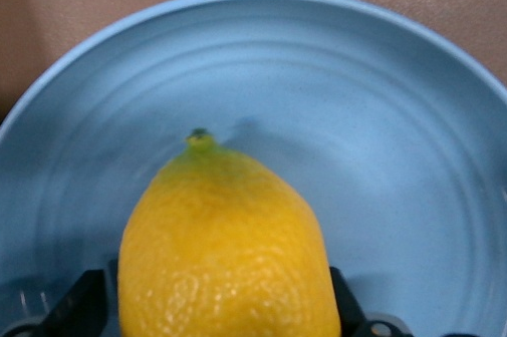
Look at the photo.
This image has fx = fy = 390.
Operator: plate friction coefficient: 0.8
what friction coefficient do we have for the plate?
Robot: The plate's friction coefficient is 0.8.
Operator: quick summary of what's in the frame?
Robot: A yellow lemon sits over a blue plate on a brownish surface, with black gripper parts at the bottom edge.
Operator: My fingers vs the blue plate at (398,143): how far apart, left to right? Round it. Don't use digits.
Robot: Right six centimetres.
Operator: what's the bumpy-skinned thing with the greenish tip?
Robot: It's a lemon.
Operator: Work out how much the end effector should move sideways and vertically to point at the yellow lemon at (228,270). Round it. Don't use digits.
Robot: Right one centimetre, up four centimetres.
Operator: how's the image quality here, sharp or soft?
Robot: A bit soft and grainy
